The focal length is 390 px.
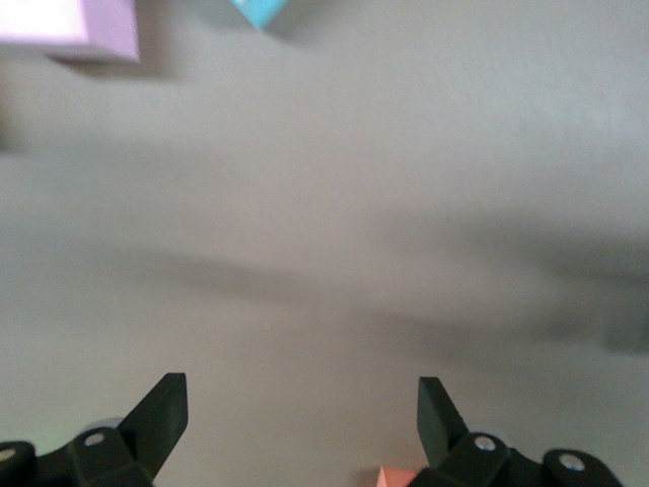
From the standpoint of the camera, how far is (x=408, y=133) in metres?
0.270

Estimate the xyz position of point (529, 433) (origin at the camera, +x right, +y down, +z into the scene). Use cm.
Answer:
(17.8, 16.3, 34.3)

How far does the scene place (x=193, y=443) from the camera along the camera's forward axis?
13.81 inches

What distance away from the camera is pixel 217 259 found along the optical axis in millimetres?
299

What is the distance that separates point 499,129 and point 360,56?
107 mm

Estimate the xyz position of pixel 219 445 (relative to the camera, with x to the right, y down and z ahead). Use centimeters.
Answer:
(-9.7, 17.8, 35.1)

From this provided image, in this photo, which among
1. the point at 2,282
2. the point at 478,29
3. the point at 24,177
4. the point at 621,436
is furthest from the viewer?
the point at 621,436

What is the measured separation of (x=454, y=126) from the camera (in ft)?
0.881

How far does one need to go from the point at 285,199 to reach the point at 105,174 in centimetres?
13.1

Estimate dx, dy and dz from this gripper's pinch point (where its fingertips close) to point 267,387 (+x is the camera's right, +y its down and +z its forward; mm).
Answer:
(-41, 56, 168)

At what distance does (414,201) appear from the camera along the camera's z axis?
11.18 inches

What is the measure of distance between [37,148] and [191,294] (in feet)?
0.491

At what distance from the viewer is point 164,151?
0.276m

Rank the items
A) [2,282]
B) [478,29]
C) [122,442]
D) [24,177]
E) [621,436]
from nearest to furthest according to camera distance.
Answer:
[122,442], [478,29], [24,177], [2,282], [621,436]

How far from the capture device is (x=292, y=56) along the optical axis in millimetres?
257

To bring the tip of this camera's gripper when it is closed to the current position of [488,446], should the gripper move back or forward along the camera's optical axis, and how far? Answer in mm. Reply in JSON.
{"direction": "back", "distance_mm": 62}

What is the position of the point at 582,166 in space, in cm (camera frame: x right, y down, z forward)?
(18.0, -5.7, 27.5)

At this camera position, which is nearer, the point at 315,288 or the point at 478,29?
the point at 478,29

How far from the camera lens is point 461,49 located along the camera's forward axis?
0.254 meters

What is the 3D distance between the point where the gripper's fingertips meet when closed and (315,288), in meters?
0.144

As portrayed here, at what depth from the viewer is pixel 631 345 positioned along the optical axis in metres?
0.316

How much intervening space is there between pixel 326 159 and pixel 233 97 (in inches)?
2.95

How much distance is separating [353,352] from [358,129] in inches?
6.86

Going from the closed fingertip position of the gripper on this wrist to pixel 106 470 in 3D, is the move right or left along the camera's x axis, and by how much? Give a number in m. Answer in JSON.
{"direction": "left", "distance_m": 0.040}

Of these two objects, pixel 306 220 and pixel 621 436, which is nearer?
pixel 306 220

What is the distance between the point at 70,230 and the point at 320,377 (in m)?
0.227

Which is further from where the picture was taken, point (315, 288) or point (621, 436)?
point (621, 436)
